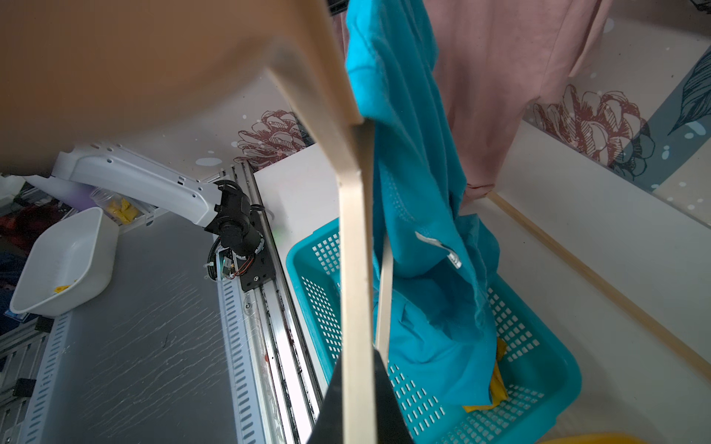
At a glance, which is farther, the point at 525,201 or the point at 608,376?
the point at 525,201

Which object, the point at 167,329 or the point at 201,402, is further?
the point at 167,329

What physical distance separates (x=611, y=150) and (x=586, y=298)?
356 mm

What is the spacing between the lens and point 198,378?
17.49 inches

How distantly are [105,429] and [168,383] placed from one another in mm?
109

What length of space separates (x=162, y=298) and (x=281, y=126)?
1.689 feet

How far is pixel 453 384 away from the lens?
29.2 cm

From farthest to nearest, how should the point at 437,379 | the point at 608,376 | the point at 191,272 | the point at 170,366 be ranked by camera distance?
1. the point at 191,272
2. the point at 170,366
3. the point at 608,376
4. the point at 437,379

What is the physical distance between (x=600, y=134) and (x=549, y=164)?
12.6 centimetres

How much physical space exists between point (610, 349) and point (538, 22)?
0.459 meters

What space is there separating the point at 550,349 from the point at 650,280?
0.908 ft

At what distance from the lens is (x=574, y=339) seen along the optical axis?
14.93 inches

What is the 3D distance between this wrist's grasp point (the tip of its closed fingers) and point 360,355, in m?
0.043

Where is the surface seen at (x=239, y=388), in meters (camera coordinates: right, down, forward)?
(-0.200, 0.269, 0.424)

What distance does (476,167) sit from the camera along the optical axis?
0.526 meters

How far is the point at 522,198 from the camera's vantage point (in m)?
0.533

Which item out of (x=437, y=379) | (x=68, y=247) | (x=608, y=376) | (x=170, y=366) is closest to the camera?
(x=437, y=379)

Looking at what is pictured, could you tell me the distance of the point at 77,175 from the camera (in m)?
0.340

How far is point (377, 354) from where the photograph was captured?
0.081 metres

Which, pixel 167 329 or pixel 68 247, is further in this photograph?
pixel 68 247

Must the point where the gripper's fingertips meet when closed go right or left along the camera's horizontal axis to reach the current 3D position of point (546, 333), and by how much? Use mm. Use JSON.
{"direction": "right", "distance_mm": 230}

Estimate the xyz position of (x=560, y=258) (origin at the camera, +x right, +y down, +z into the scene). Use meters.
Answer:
(0.369, 0.066, 0.449)

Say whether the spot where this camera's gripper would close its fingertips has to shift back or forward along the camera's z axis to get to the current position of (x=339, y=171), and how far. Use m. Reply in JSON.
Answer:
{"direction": "back", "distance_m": 0.026}

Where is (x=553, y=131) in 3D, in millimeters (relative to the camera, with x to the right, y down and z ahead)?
(513, -212, 649)

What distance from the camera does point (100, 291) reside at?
58.1 cm

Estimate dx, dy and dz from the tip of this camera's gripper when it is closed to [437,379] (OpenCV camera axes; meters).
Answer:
(0.095, 0.125, 0.198)

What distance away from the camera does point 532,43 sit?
0.381 m
